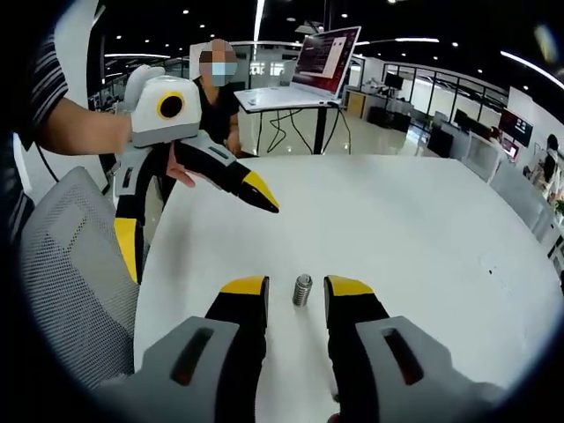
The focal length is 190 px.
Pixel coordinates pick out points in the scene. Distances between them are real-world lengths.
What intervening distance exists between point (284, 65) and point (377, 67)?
2821 mm

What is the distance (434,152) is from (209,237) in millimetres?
4395

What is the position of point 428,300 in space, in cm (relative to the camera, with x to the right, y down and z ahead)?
(20.4, 14.5, 18.8)

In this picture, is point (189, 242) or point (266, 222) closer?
point (189, 242)

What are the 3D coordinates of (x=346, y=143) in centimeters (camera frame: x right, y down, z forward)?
(87.5, -90.5, 267.1)

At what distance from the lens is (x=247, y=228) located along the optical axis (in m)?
0.293

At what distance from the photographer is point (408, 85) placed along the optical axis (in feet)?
12.449

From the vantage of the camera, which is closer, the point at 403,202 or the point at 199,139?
the point at 199,139

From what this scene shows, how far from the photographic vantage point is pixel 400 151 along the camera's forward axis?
273.4cm

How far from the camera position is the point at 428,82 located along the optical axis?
3279 mm

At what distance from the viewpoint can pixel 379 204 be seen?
1.248ft

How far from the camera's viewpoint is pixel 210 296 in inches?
7.50

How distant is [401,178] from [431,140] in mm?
3983

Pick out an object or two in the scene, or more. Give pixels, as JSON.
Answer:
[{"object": "spring", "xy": [301, 289]}]

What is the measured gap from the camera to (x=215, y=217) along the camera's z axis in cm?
30.8

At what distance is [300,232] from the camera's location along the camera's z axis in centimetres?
29.7

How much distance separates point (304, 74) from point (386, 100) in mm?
4350
